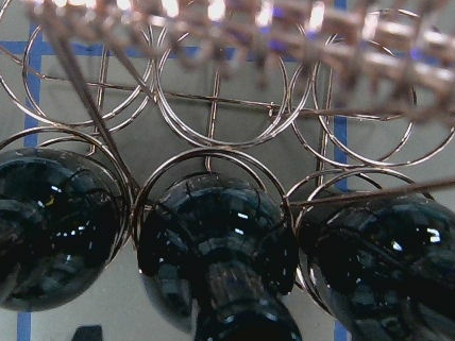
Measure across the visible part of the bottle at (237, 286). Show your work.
Physical size: about 6.0 cm
Edges: (176, 323), (297, 251)
Size in pixels = sqrt((297 - 176)^2 + (323 - 251)^2) = 141 px
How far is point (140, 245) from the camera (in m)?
0.224
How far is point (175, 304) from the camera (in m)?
0.205
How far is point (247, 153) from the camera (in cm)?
37.4
